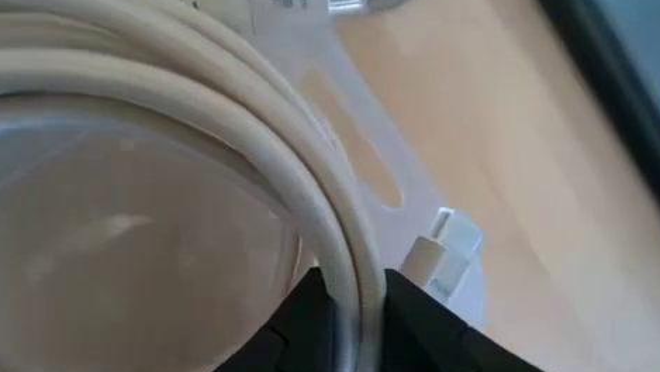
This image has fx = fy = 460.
Farther one, the surface at (49, 309) or the surface at (324, 319)? Farther: the surface at (49, 309)
Depth to the surface at (411, 371), please. Measure in cm. About 7.4 cm.
Okay, the surface at (556, 31) versus the surface at (424, 116): which one's closer to the camera? The surface at (424, 116) is closest.
From the camera's point of view, which is nearer: the surface at (379, 307) or the surface at (313, 69)? the surface at (379, 307)
Now find how far the surface at (379, 307) is from the surface at (313, 69). Measure in cm. Roughly 15.4 cm in a straight line.
distance the surface at (49, 309) and the surface at (411, 371)
Measure in cm. Roughly 10.0 cm in a straight line.
